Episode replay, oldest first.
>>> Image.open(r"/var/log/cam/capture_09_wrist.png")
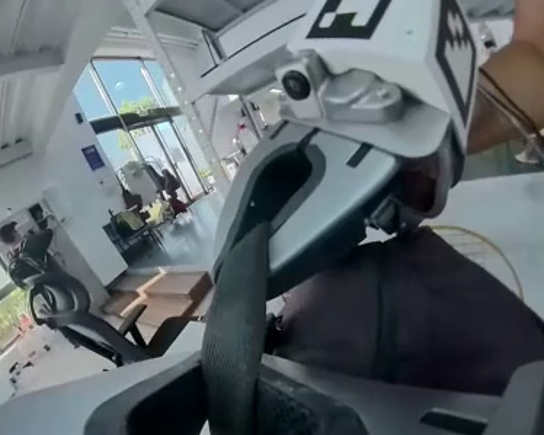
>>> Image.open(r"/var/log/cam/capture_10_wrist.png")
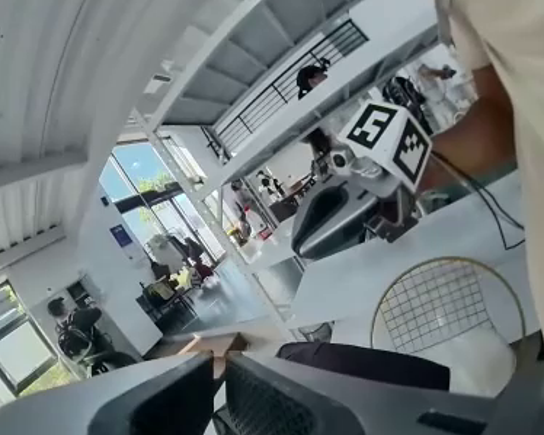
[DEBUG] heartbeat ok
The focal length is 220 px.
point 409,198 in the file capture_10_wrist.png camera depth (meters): 0.25
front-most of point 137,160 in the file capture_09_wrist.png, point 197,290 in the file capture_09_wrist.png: point 197,290 in the file capture_09_wrist.png
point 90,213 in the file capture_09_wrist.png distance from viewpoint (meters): 2.67
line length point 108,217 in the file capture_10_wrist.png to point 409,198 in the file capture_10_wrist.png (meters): 4.63
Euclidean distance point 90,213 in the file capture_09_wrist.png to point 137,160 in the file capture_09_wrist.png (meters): 1.68
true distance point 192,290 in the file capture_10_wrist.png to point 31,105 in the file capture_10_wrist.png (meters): 4.05
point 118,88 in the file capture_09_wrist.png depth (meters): 3.92
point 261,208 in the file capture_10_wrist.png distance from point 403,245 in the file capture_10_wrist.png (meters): 0.89
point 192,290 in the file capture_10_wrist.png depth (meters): 4.17
